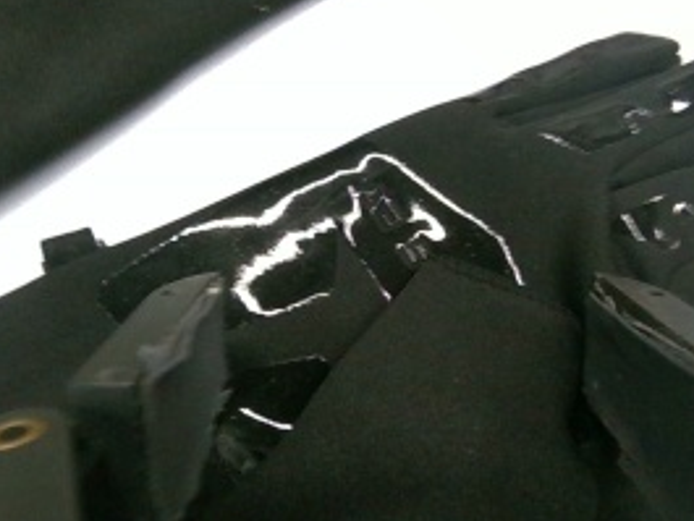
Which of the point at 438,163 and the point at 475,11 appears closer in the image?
the point at 438,163

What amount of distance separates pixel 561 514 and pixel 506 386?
2.1 cm

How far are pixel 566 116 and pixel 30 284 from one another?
0.371ft

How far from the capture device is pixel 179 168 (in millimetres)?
138

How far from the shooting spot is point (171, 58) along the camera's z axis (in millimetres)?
150

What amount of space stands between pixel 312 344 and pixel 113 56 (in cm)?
9.6

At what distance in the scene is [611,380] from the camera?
0.084 meters

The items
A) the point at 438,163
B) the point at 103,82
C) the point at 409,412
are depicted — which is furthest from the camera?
the point at 103,82

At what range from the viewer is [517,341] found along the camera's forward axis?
97 millimetres

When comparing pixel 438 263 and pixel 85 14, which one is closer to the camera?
pixel 438 263

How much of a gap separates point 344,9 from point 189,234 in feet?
0.301

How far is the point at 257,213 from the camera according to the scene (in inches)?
4.18

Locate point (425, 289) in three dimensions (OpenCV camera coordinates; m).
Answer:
(0.014, 0.005, 0.102)

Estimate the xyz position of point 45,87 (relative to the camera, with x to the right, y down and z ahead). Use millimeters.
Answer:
(-72, -41, 138)

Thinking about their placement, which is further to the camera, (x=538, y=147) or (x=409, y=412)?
(x=538, y=147)

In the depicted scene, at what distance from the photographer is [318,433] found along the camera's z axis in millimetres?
88

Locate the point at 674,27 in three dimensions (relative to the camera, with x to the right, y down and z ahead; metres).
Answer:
(0.091, -0.065, 0.159)

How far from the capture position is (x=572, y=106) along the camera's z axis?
0.428 ft

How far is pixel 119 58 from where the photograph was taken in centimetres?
14.5

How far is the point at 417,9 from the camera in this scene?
0.530 feet

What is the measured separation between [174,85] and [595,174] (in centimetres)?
10.5

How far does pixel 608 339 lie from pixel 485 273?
0.082 feet

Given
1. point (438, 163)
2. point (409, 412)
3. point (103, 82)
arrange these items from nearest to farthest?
point (409, 412) < point (438, 163) < point (103, 82)
